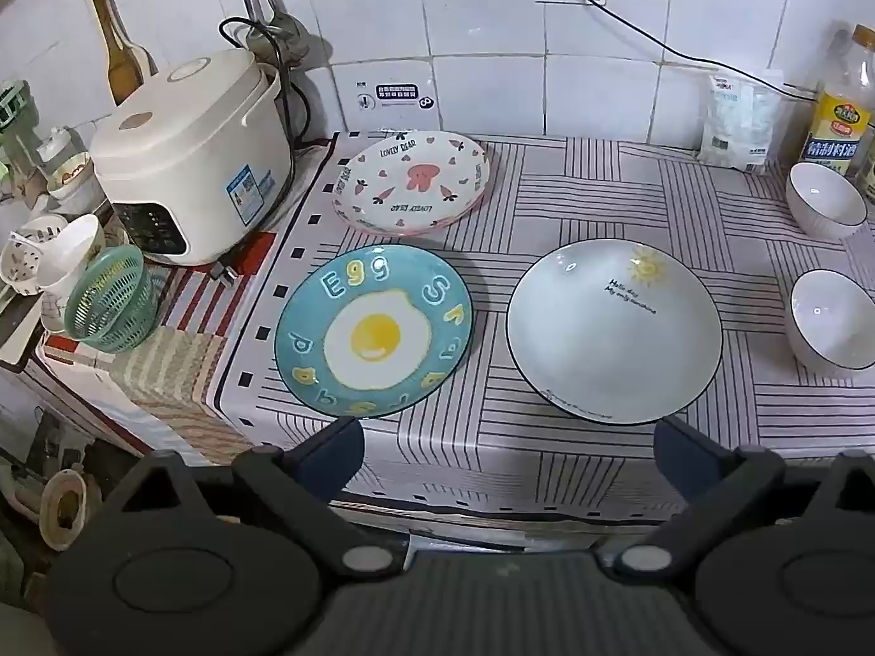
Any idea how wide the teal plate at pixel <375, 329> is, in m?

around 0.201 m

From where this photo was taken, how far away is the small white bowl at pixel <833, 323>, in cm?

around 42.4 cm

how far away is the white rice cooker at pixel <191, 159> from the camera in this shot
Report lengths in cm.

around 42.0 cm

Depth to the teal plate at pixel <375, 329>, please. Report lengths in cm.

around 47.0 cm

